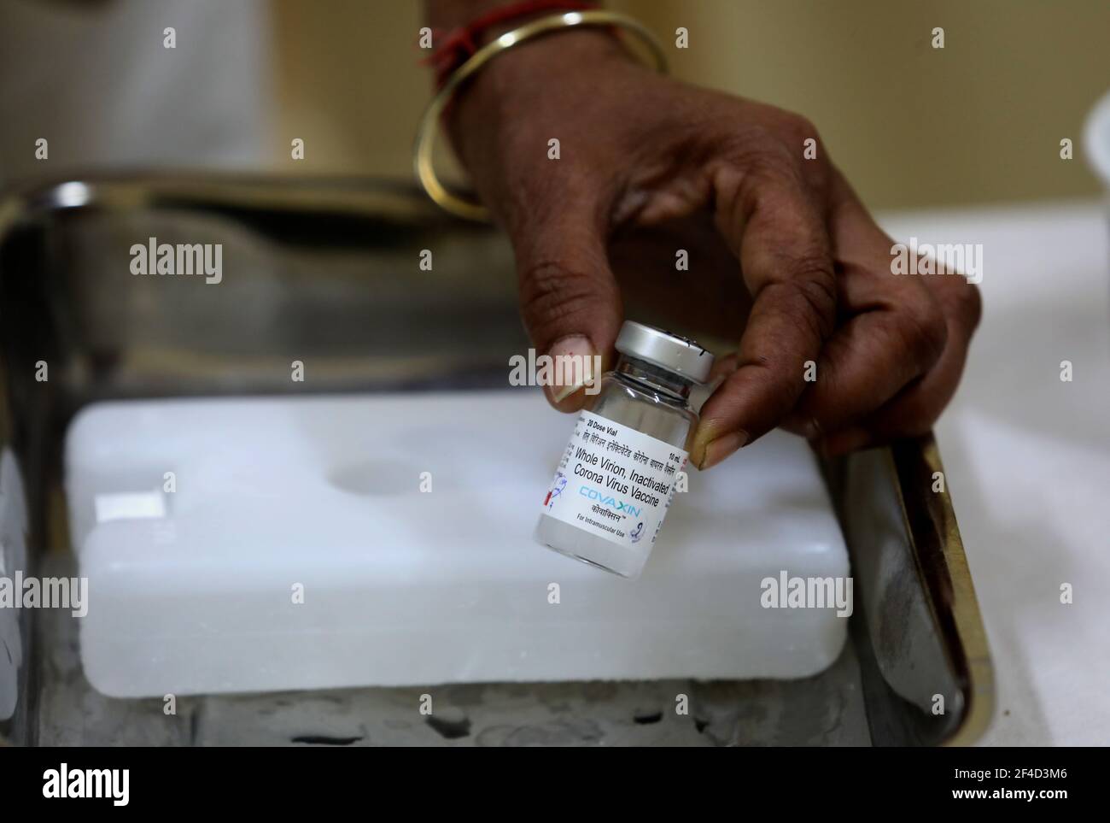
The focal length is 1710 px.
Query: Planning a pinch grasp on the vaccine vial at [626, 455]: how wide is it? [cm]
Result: 2.3 cm.
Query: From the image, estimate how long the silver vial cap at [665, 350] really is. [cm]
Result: 2.0 cm.
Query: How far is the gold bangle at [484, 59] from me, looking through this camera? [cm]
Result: 43.2 cm.
